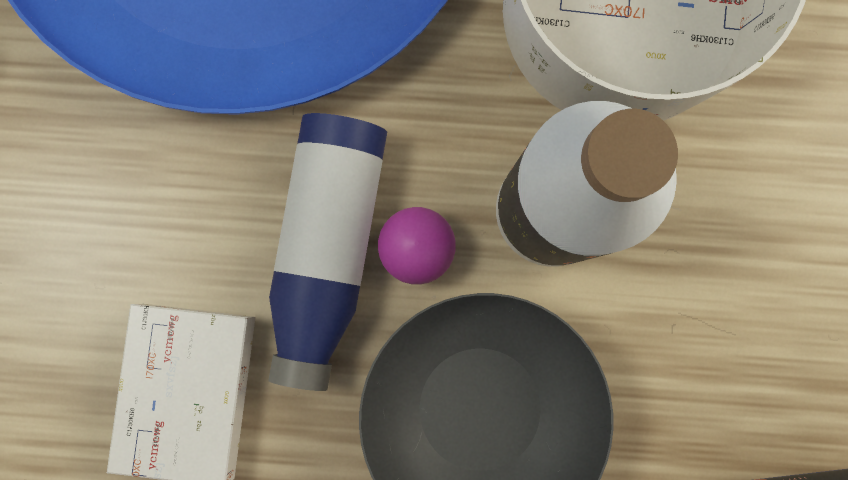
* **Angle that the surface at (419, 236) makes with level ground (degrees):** 11°
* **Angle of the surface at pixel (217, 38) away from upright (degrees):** 90°
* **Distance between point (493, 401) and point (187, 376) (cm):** 15.7cm
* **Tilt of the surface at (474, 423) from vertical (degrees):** 90°
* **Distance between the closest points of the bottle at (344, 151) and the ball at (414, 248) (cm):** 0.5cm
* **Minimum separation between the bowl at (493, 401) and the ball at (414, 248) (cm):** 1.5cm
